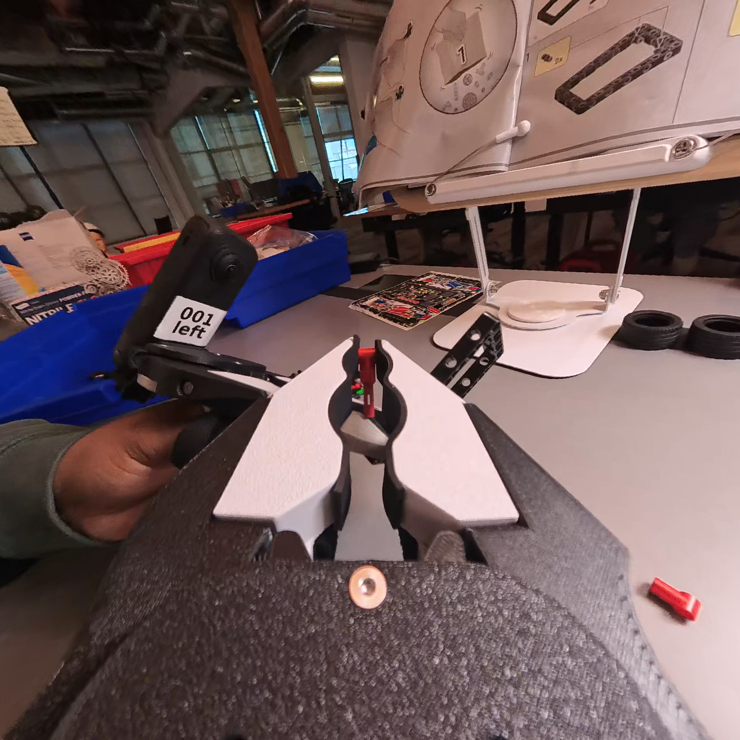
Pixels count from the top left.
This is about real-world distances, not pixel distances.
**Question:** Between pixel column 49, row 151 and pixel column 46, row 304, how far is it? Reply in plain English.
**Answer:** Looks like 693.5 cm.

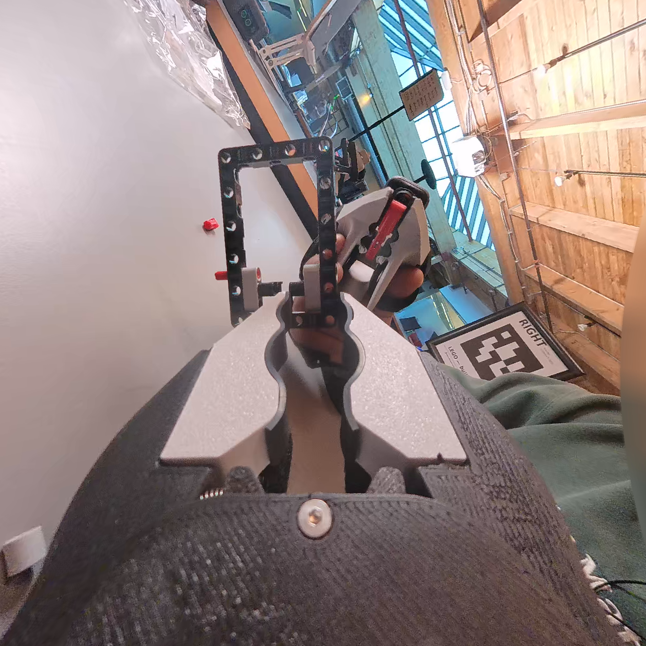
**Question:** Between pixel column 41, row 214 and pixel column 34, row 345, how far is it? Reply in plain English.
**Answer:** Looks like 6.2 cm.

